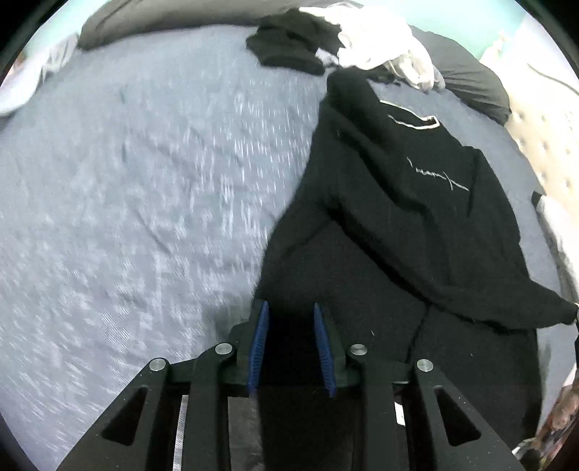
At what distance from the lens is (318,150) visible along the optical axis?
0.174 metres

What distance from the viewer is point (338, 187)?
16.0cm

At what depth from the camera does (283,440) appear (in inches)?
3.69

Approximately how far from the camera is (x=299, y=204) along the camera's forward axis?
154 mm

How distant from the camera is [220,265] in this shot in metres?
0.131

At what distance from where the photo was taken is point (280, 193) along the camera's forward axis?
16.1 cm

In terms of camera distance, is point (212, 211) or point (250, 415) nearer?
point (250, 415)

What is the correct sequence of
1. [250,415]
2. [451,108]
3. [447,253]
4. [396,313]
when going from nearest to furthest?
[250,415] → [396,313] → [447,253] → [451,108]

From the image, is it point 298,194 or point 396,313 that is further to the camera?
point 298,194

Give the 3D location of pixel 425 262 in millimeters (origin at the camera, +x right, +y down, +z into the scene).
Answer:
(106, 11, 150)

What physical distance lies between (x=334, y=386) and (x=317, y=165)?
151mm

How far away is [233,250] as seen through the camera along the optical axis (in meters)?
0.136

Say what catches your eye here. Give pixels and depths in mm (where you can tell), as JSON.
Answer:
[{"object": "black sweatshirt", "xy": [416, 203], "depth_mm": 170}, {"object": "tufted headboard", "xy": [543, 127]}, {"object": "blue-grey bedspread", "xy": [145, 181], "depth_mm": 140}]

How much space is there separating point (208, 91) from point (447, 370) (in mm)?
358

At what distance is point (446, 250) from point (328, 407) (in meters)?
0.154

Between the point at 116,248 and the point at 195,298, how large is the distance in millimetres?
67

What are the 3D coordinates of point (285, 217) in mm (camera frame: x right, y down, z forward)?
(-2, -20, 149)

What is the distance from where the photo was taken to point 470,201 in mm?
203
